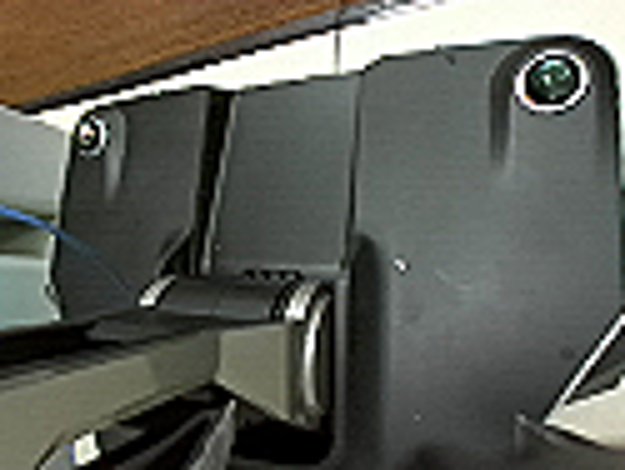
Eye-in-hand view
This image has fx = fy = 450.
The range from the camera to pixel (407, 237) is 42.9 cm.
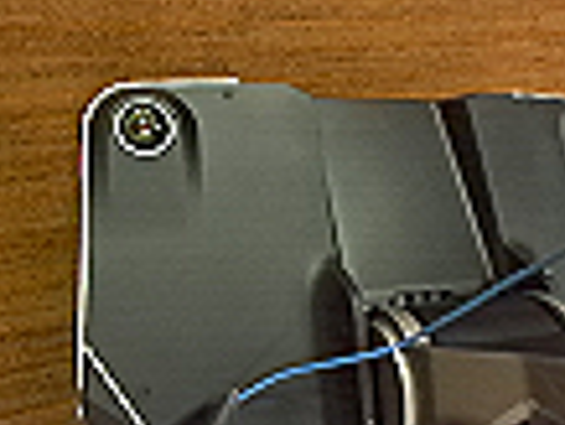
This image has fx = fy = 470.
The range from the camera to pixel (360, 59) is 83.5 cm.
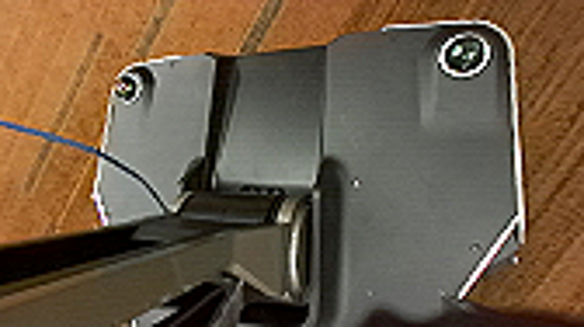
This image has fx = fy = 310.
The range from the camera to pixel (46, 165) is 102.3 cm.
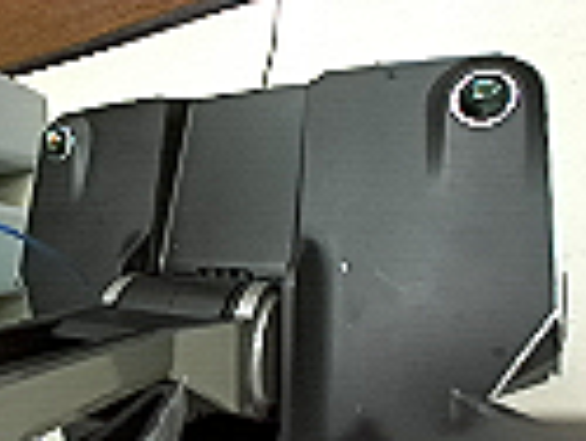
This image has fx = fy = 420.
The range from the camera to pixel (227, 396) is 34.3 cm.
